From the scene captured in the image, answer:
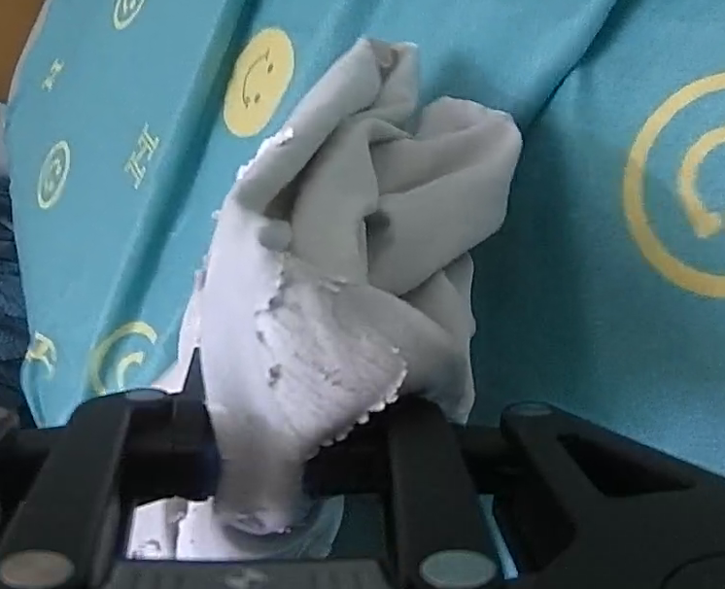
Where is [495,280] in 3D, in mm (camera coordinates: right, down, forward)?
(48, -4, 258)

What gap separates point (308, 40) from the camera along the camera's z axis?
38.4cm

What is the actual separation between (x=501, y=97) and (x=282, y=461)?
21.0 centimetres

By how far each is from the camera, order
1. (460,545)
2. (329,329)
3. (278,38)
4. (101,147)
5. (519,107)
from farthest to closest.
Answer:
(101,147), (278,38), (519,107), (329,329), (460,545)

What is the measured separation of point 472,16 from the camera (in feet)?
0.973

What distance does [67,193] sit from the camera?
2.069ft

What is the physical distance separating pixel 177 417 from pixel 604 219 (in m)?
0.173

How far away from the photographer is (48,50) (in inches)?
32.95

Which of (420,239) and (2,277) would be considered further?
(2,277)

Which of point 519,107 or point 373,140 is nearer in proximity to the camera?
point 373,140

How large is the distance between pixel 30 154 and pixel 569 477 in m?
0.831

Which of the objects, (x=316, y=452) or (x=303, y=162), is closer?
(x=316, y=452)

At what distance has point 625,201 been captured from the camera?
0.226 metres

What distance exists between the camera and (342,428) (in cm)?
9.7

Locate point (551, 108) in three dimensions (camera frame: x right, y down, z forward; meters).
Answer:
(0.071, -0.067, 0.256)

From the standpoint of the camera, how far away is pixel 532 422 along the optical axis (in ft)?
0.311

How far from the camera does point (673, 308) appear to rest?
0.675ft

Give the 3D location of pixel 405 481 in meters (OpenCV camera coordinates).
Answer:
(0.005, 0.021, 0.079)

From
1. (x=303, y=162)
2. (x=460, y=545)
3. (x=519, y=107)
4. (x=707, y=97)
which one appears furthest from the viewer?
(x=519, y=107)

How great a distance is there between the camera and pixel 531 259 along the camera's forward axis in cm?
24.9

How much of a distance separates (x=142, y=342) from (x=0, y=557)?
40.3 cm

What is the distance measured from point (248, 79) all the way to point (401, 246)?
0.311 meters

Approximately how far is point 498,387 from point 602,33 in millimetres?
133
